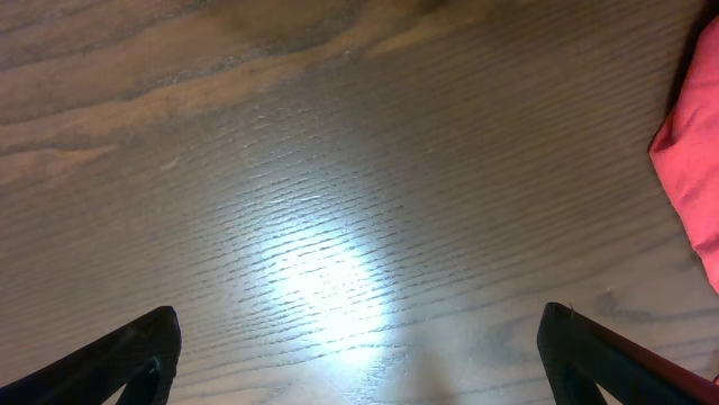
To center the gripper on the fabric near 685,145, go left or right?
Right, no doubt.
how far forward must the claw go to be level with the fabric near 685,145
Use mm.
Still 118 mm.
